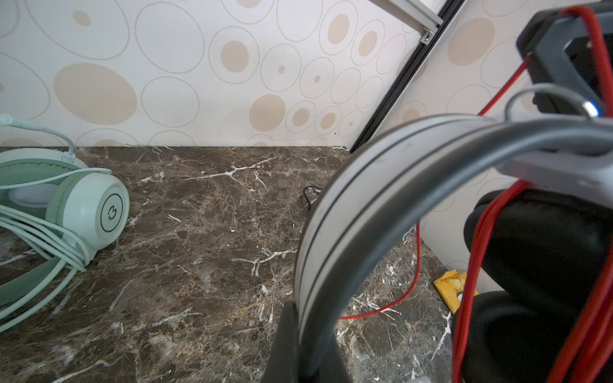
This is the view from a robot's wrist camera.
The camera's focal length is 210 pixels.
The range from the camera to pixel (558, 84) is 126 millimetres.
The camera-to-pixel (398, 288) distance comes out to 501 millimetres.
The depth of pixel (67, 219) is 252 millimetres.
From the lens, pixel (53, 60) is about 319 millimetres away.
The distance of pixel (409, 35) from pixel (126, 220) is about 792 millimetres.
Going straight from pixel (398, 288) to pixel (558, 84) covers 468 millimetres.
